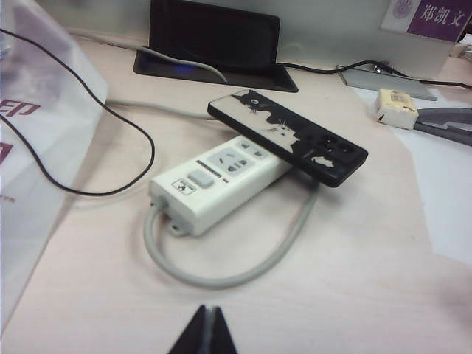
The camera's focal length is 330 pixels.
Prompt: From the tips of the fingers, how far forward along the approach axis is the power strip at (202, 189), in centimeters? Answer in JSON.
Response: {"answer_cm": 17}

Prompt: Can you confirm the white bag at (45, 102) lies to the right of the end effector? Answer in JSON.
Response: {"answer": false}

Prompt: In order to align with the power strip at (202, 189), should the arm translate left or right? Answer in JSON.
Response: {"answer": "left"}

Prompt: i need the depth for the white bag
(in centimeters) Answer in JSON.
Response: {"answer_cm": 34}

